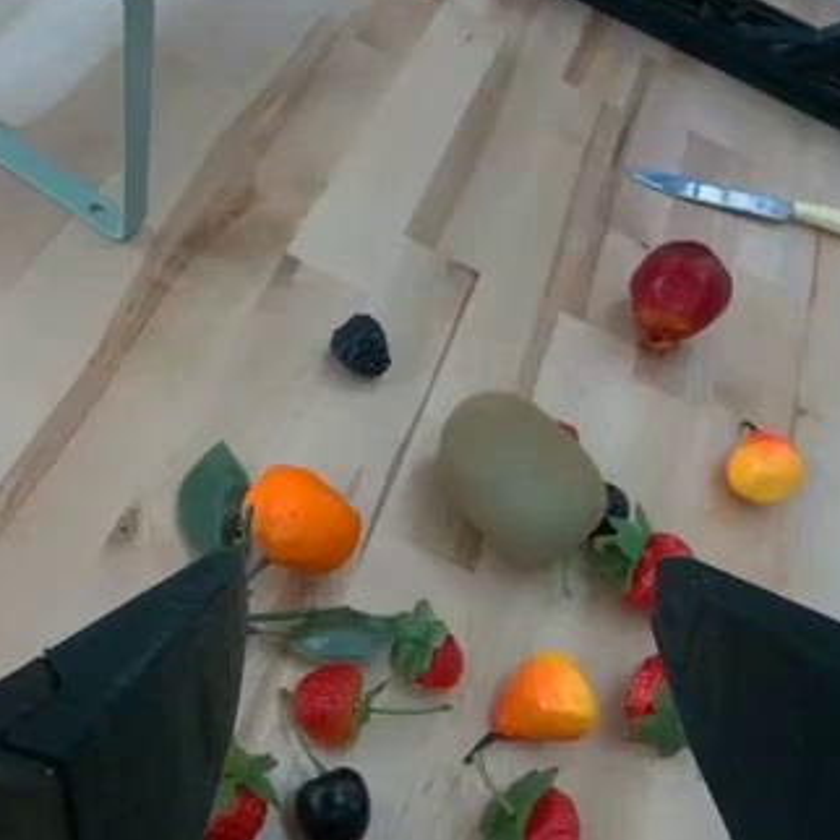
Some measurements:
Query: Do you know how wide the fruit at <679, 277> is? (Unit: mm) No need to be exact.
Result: The fruit at <679, 277> is roughly 48 millimeters across.
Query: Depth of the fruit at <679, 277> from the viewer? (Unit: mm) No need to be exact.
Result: The distance between the lens and the fruit at <679, 277> is 403 millimeters.
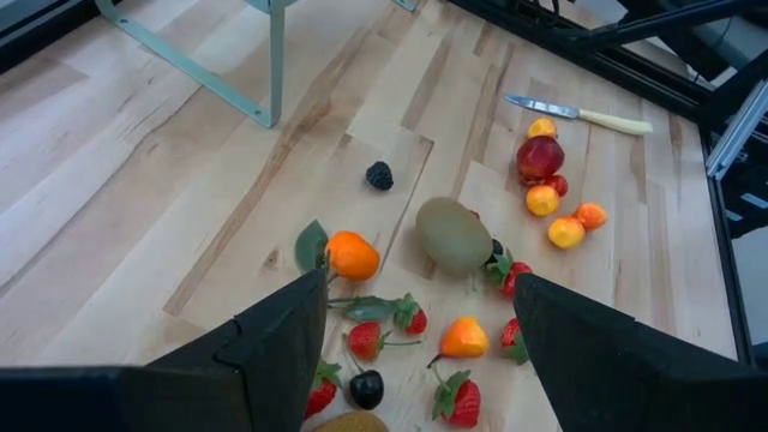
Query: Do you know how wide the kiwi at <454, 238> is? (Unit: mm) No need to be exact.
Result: The kiwi at <454, 238> is roughly 72 millimeters across.
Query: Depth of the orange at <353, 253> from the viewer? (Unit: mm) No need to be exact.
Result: The distance between the lens and the orange at <353, 253> is 287 millimeters.
